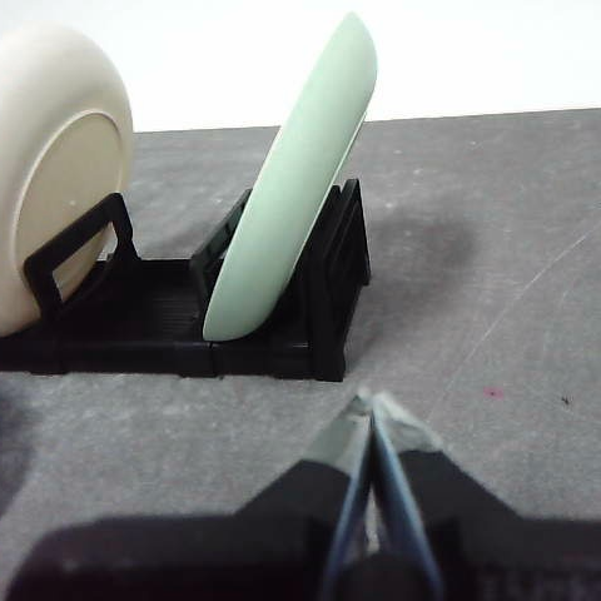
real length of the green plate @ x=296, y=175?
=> 0.174 meters
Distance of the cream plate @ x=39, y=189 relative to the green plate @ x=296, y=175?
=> 0.163 meters
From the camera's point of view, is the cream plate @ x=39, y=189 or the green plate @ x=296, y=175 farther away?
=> the cream plate
